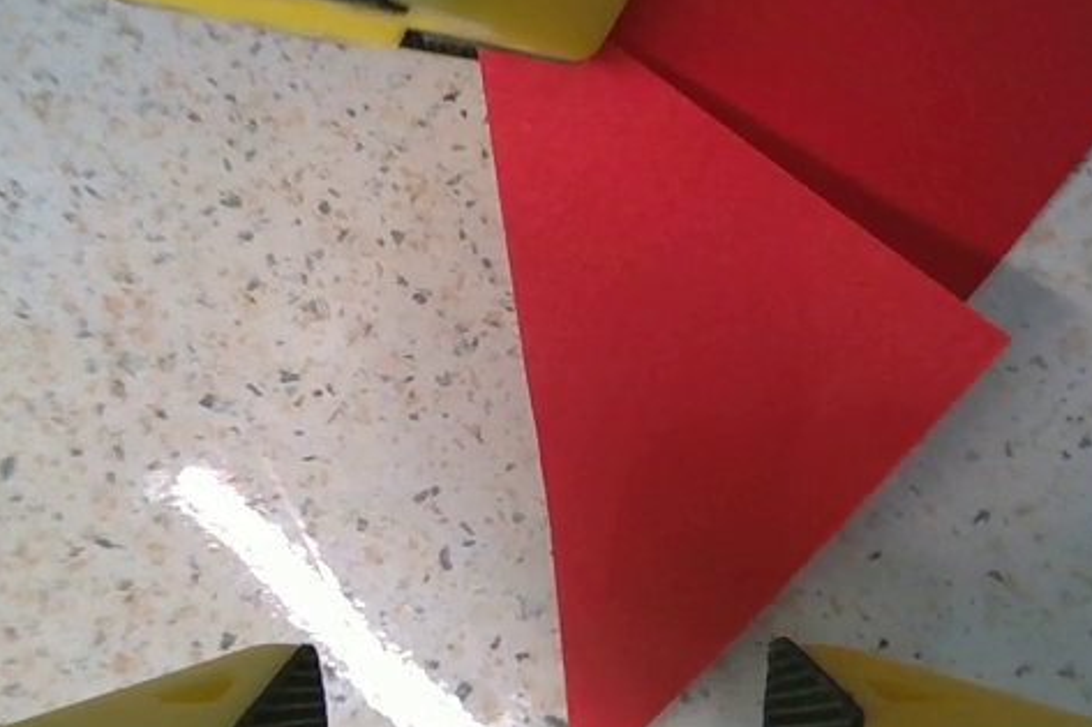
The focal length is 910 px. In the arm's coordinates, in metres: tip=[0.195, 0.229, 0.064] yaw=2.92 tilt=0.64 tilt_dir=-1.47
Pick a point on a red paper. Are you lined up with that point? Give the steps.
Red paper: pixel (739, 358)
Where the gripper would land if it went straight down: (623, 618)
Error right in the image ≈ 0.020 m
Error up in the image ≈ 0.039 m
Image right, in the arm's axes = (cos(yaw), sin(yaw)) = (cos(2.92), sin(2.92)) = (-0.976, 0.220)
Image up, in the arm's axes = (-sin(yaw), cos(yaw)) = (-0.220, -0.976)
Move = error right × image right + error up × image up = 0.020 × (-0.976, 0.220) + 0.039 × (-0.220, -0.976) = (-0.028, -0.034) m
New position = tip + move = (0.195, 0.229) + (-0.028, -0.034) = (0.167, 0.195) m
Distance to move = √((-0.028)² + (-0.034)²) = 0.044 m
Lined up (within 0.02 m)? 0.044 ≥ 0.02, so no
